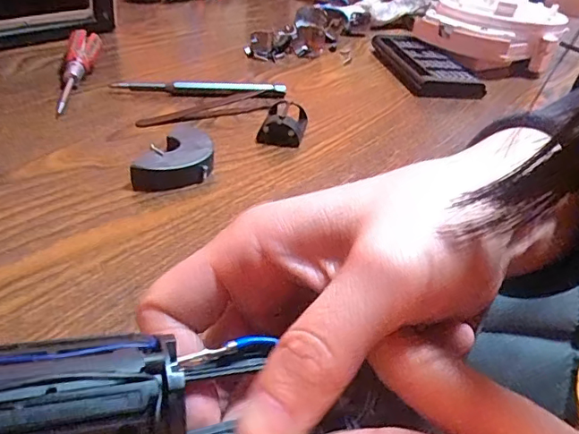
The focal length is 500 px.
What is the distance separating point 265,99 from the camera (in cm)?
40.9

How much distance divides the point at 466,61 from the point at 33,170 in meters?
0.45

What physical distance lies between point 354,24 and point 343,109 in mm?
264

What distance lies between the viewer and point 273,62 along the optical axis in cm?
50.9

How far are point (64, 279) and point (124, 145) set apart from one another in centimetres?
13.2

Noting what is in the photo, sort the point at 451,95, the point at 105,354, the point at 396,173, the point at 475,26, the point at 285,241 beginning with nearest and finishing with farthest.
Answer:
the point at 105,354
the point at 285,241
the point at 396,173
the point at 451,95
the point at 475,26

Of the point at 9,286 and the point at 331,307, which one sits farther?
the point at 9,286

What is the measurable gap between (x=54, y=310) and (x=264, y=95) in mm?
266

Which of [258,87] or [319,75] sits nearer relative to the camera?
[258,87]

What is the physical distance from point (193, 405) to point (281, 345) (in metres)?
0.03

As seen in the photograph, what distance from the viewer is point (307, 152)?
339 millimetres

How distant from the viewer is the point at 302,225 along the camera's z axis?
0.14 m

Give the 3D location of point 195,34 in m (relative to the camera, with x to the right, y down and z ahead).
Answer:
(-0.111, -0.215, 0.592)

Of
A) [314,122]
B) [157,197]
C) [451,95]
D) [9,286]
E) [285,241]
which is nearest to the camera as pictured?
[285,241]

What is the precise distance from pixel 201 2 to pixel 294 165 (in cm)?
48.6

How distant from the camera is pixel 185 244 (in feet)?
0.79

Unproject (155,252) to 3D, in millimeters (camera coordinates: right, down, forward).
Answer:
(-62, 17, 232)

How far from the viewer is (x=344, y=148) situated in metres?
0.35

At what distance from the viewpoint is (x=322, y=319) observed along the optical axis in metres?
0.12

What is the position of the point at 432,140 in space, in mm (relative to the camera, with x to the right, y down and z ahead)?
(107, -58, 377)

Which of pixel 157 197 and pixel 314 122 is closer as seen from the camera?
pixel 157 197

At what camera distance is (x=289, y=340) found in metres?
0.12

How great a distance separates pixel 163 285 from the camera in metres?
0.14
